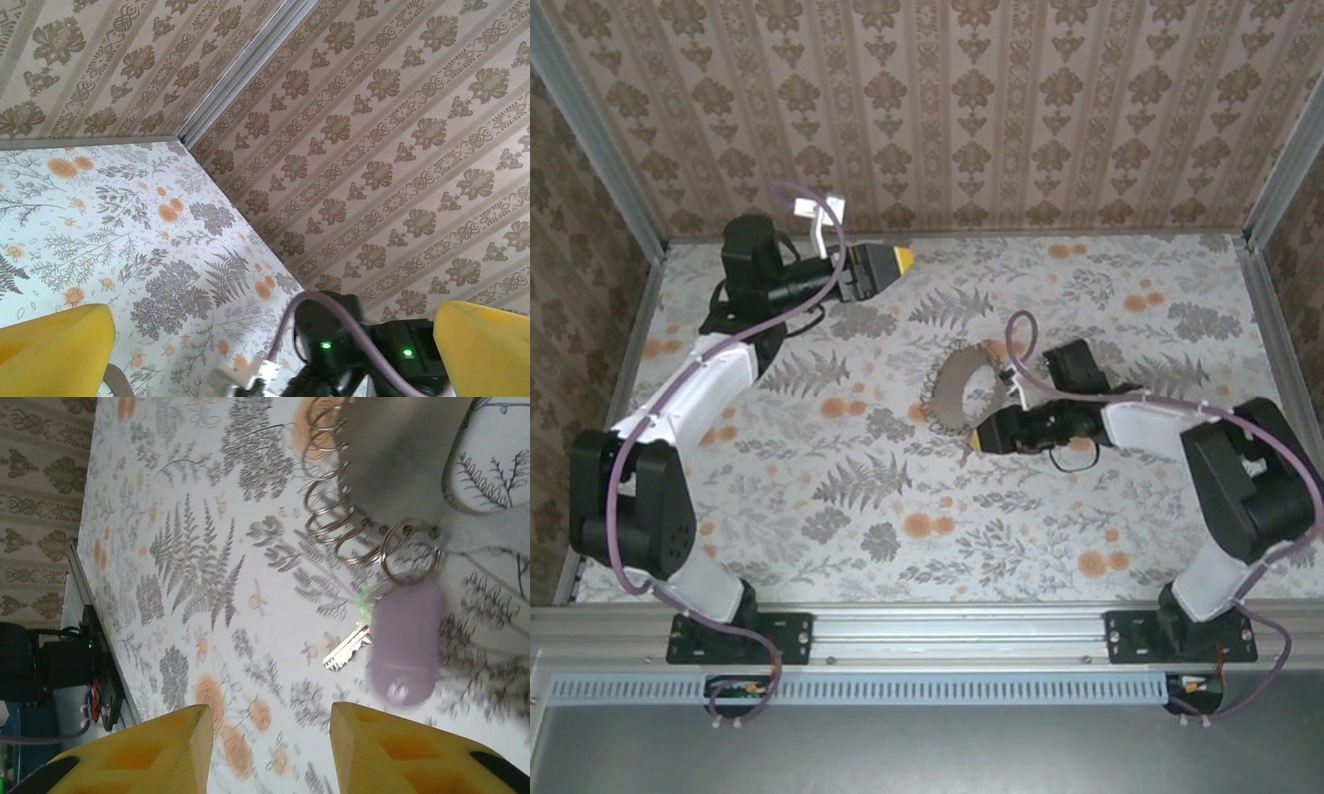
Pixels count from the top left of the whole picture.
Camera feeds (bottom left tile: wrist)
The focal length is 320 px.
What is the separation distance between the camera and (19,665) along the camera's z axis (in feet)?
1.181

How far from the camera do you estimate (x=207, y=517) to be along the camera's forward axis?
23.6 centimetres

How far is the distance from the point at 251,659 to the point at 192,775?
0.402ft

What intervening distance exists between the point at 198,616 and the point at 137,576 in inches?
5.57

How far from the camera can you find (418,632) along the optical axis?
0.391 ft

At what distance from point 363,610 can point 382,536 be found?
31 millimetres

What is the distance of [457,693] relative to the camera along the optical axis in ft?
0.357

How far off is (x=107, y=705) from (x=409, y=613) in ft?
1.286

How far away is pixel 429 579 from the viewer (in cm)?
11.5

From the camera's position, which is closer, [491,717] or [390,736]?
[390,736]

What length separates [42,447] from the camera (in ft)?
1.790

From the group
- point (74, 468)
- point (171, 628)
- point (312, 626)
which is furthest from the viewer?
point (74, 468)

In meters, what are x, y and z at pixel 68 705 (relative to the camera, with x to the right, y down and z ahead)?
(-0.386, 0.213, 0.620)

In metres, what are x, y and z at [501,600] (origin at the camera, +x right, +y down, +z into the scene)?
(0.073, 0.002, 0.100)

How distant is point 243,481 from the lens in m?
0.204

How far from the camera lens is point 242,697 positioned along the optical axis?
20.1 cm

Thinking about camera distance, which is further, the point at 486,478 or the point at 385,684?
the point at 385,684
